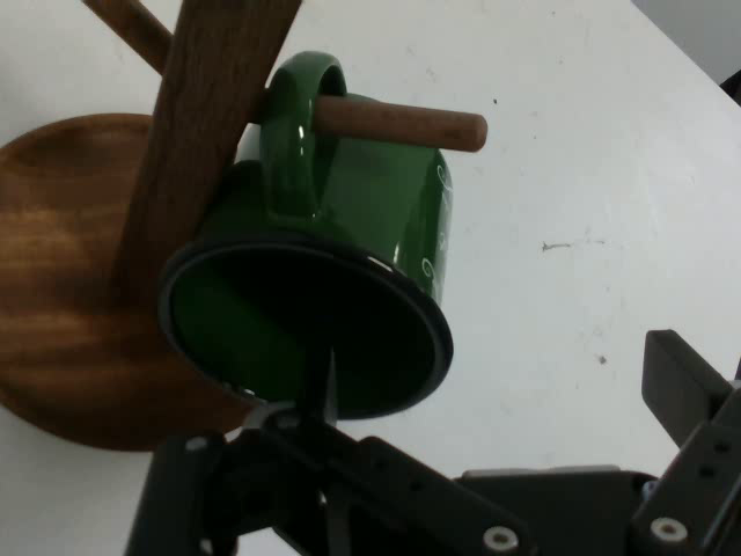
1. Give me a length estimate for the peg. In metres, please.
I'd put the peg at 0.044 metres.
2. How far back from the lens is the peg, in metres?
Looks like 0.178 metres.
